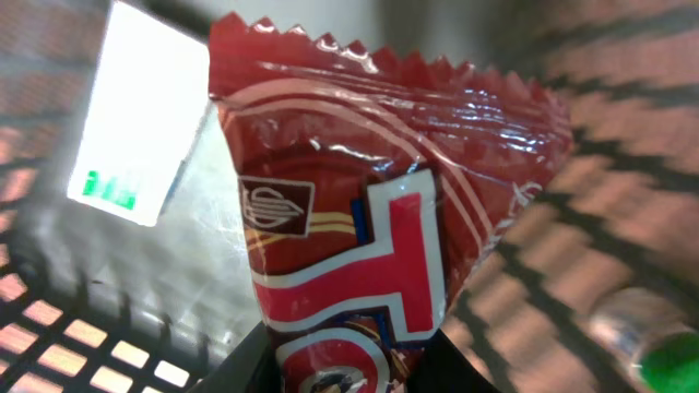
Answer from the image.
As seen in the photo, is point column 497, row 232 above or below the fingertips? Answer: above
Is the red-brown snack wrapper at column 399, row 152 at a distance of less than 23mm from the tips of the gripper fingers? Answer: no
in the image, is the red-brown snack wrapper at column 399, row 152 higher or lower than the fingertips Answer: higher
